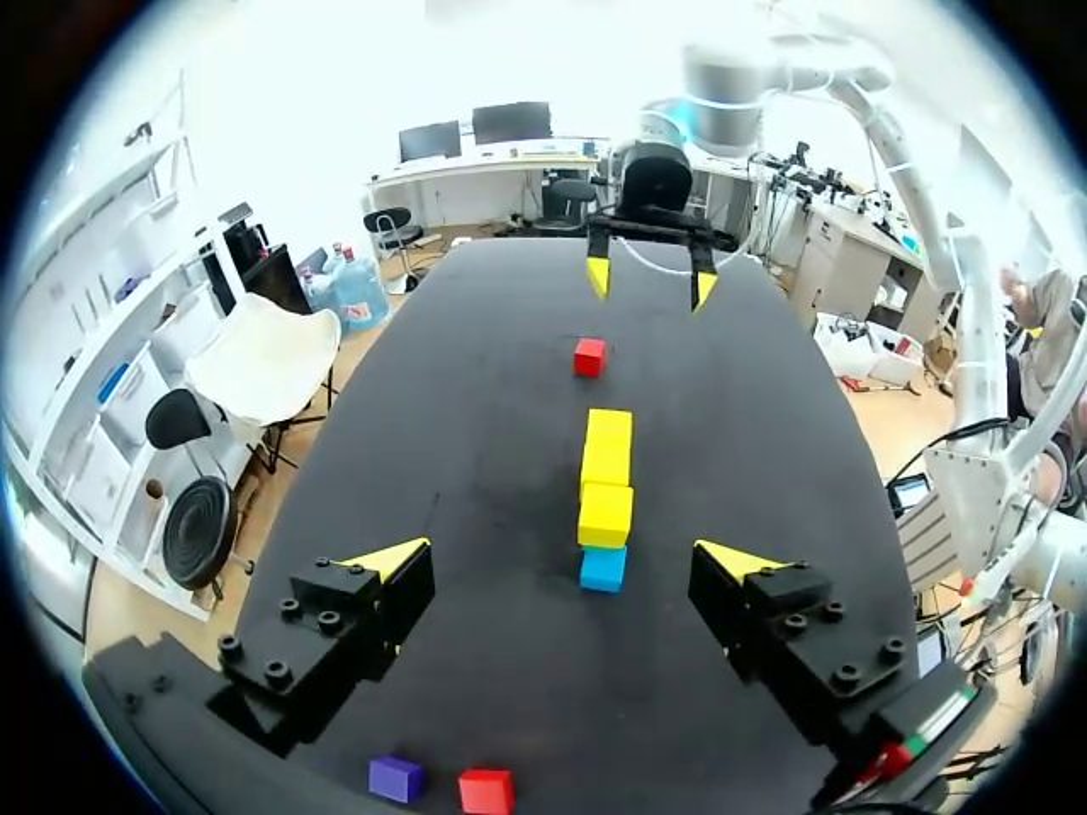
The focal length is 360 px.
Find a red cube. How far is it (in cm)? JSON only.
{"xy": [590, 355], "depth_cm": 39.5}
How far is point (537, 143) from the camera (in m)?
2.208
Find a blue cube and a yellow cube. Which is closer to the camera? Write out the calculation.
Blue cube: at (602, 567), depth ≈ 23.8 cm
Yellow cube: at (605, 517), depth ≈ 20.5 cm
Compare the depths: 20.5 < 23.8
Answer: yellow cube
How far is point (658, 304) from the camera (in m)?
0.524
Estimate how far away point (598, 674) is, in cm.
21.0
